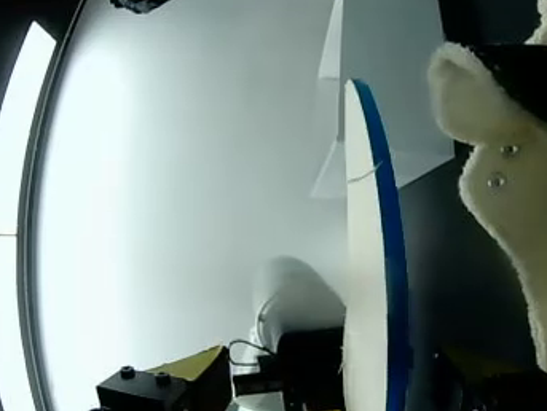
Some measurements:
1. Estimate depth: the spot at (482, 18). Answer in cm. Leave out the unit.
26.9
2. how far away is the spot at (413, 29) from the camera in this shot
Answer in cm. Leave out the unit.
36.9
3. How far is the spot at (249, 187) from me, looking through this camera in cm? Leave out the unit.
157.5
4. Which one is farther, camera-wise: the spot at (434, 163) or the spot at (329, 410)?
spot at (434, 163)
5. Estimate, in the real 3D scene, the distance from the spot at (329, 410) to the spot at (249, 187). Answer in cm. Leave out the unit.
143.0
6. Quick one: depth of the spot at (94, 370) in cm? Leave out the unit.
155.7
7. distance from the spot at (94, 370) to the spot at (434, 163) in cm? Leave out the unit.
196.4
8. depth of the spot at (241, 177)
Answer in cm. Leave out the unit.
158.4
